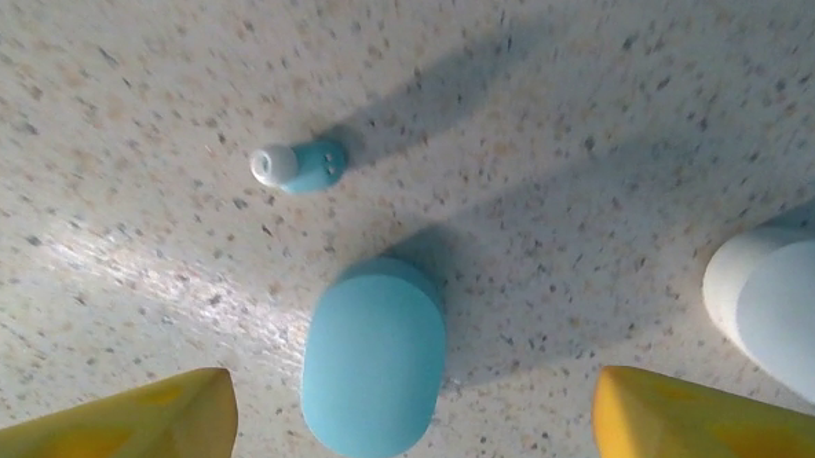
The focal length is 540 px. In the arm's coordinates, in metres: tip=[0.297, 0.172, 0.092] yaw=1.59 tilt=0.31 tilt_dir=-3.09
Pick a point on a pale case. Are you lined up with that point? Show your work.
Pale case: at (782, 314)
Spot straight below the gripper: (414, 289)
Gap right in the image ~ 0.101 m
Gap up in the image ~ -0.007 m
Image right, in the arm's axes = (cos(yaw), sin(yaw)) = (cos(1.59), sin(1.59)) = (-0.019, 1.000)
Image up, in the arm's axes = (-sin(yaw), cos(yaw)) = (-1.000, -0.019)
Move = gap right * image right + gap up * image up = 0.101 * (-0.019, 1.000) + (-0.007) * (-1.000, -0.019) = (0.005, 0.101) m
Goal = tip + move = (0.297, 0.172) + (0.005, 0.101) = (0.302, 0.273) m
Length of the move = sqrt(0.005**2 + 0.101**2) = 0.101 m
Lined up (within 0.02 m)? 0.101 >= 0.02, so no
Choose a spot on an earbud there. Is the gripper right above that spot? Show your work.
Earbud there: at (291, 165)
Spot straight below the gripper: (414, 289)
Gap right in the image ~ -0.033 m
Gap up in the image ~ 0.034 m
Image right, in the arm's axes = (cos(yaw), sin(yaw)) = (cos(1.59), sin(1.59)) = (-0.019, 1.000)
Image up, in the arm's axes = (-sin(yaw), cos(yaw)) = (-1.000, -0.019)
Move = gap right * image right + gap up * image up = -0.033 * (-0.019, 1.000) + 0.034 * (-1.000, -0.019) = (-0.033, -0.034) m
Goal = tip + move = (0.297, 0.172) + (-0.033, -0.034) = (0.264, 0.138) m
Length of the move = sqrt((-0.033)**2 + (-0.034)**2) = 0.047 m
Lined up (within 0.02 m)? 0.047 >= 0.02, so no
